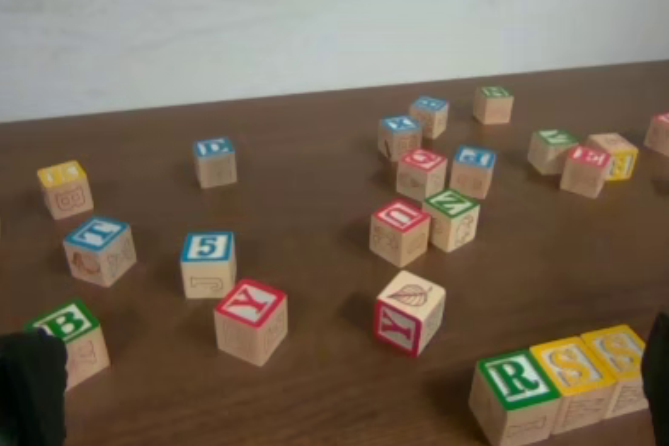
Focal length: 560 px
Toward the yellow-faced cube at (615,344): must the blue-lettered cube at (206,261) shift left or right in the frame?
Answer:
right
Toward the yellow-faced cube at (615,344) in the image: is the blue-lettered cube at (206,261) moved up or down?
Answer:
down
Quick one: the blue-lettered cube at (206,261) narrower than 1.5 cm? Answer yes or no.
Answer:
no
